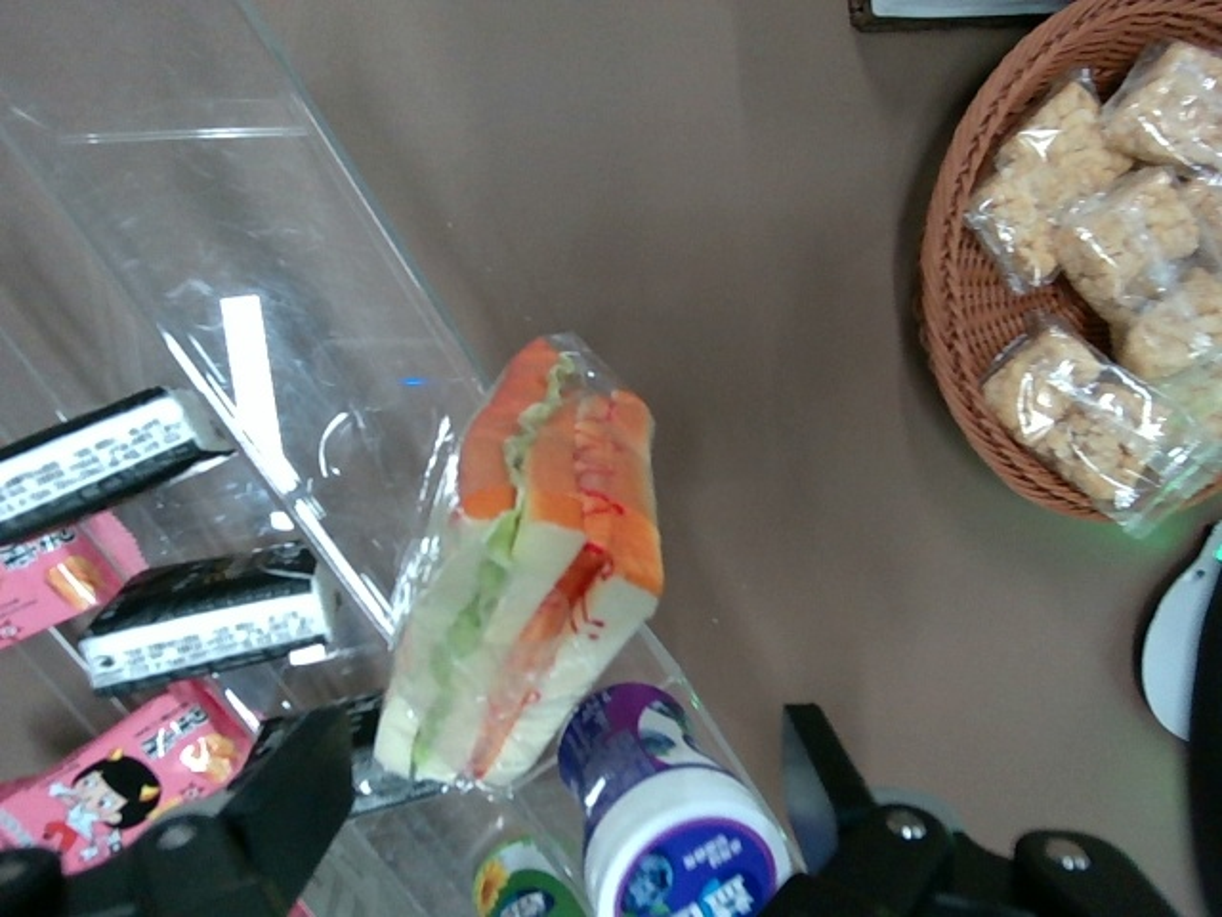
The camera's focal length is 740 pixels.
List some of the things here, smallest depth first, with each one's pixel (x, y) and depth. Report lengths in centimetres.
wrapped sandwich: [548, 541]; 14.8 cm
purple white plastic bottle: [671, 830]; 18.9 cm
black white snack package: [90, 463]; 22.7 cm
black white snack package: [186, 619]; 24.0 cm
pink snack package: [48, 579]; 29.8 cm
pink snack package: [182, 746]; 31.9 cm
brown wicker basket: [969, 314]; 43.3 cm

